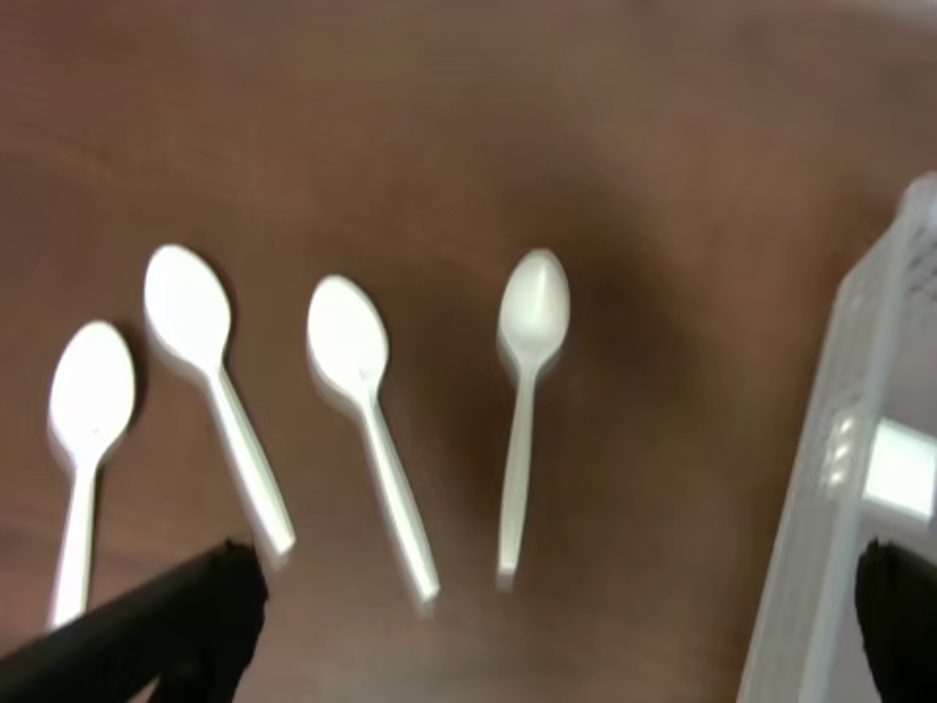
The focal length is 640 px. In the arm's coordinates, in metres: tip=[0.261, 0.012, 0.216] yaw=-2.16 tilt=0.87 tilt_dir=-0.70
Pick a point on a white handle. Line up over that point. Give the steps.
White handle: pixel (256, 479)
Where the gripper would land: (487, 609)
Offset right in the picture ≈ -0.117 m
Offset up in the picture ≈ 0.058 m
Picture right, in the arm's axes = (cos(yaw), sin(yaw)) = (cos(-2.16), sin(-2.16)) = (-0.556, -0.831)
Picture up, in the arm's axes = (-sin(yaw), cos(yaw)) = (0.831, -0.556)
Move = offset right × picture right + offset up × picture up = -0.117 × (-0.556, -0.831) + 0.058 × (0.831, -0.556) = (0.113, 0.065) m
Target = tip + move = (0.261, 0.012) + (0.113, 0.065) = (0.374, 0.077) m
Length of the move = √(0.113² + 0.065²) = 0.130 m
Lined up to begin with (within 0.02 m)? 0.130 ≥ 0.02, so no
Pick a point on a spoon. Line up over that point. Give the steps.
Spoon: pixel (186, 301)
Where the gripper would land: (487, 609)
Offset right in the picture ≈ -0.166 m
Offset up in the picture ≈ 0.146 m
Picture right, in the arm's axes = (cos(yaw), sin(yaw)) = (cos(-2.16), sin(-2.16)) = (-0.556, -0.831)
Picture up, in the arm's axes = (-sin(yaw), cos(yaw)) = (0.831, -0.556)
Move = offset right × picture right + offset up × picture up = -0.166 × (-0.556, -0.831) + 0.146 × (0.831, -0.556) = (0.214, 0.057) m
Target = tip + move = (0.261, 0.012) + (0.214, 0.057) = (0.475, 0.069) m
Length of the move = √(0.214² + 0.057²) = 0.221 m
Lined up to begin with (within 0.02 m)? 0.221 ≥ 0.02, so no
